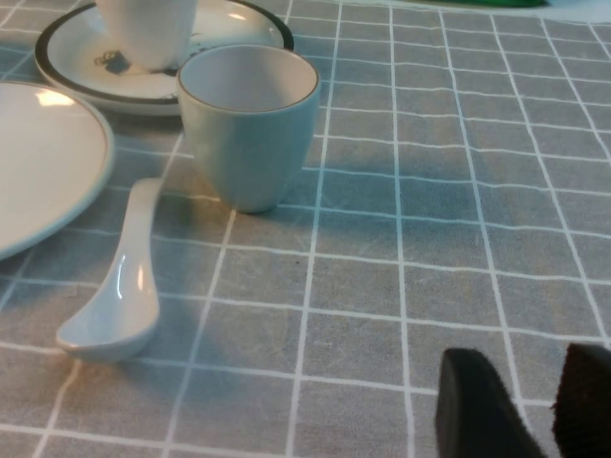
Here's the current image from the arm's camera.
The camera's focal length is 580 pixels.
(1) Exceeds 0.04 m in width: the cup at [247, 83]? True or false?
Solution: True
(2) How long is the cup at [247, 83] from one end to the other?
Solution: 0.095 m
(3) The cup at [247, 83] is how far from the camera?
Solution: 0.334 m
